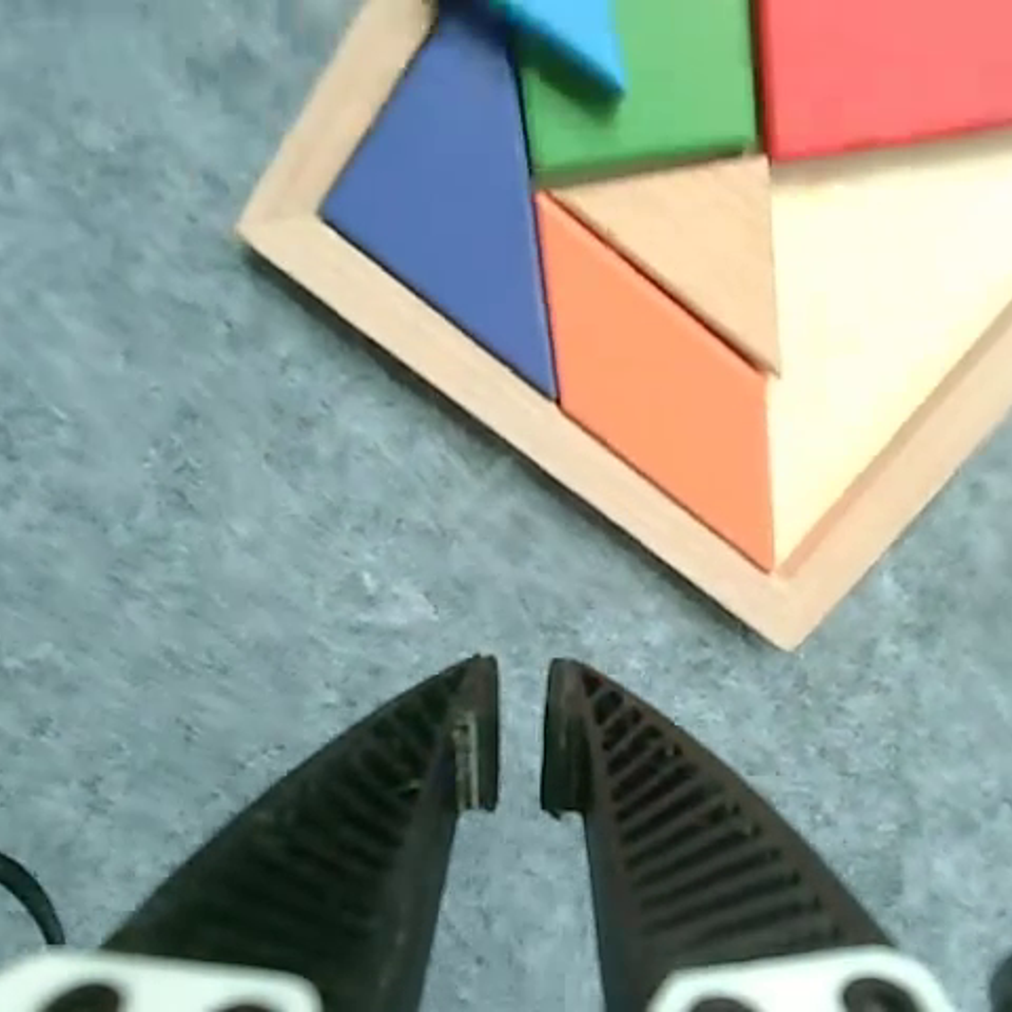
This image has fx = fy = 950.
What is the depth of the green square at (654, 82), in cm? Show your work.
Actual size ≈ 3.5 cm
Edge pixels: (523, 98), (753, 70)
Size in the image = √((753 - 523)² + (98 - 70)²) = 232 px
Depth = focal length × actual size / size in the image = 950 × 3.5 / 232 = 14.3 cm
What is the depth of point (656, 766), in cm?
10.4
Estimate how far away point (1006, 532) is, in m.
0.179
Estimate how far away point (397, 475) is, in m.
0.176
